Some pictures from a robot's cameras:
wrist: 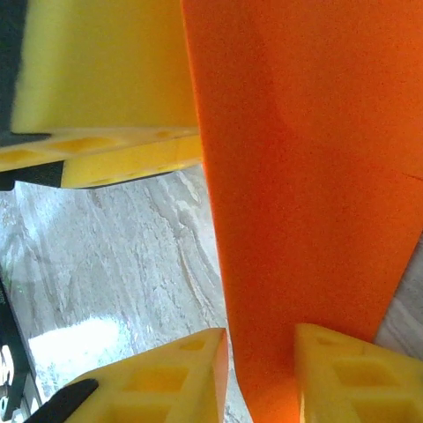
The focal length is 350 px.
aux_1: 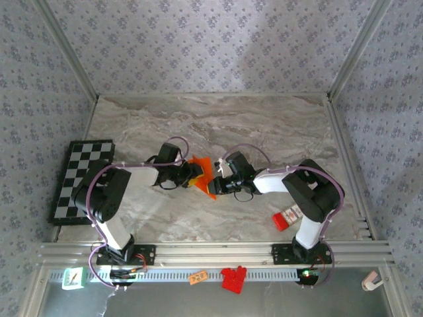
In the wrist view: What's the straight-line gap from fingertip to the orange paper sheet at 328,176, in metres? 0.048 metres
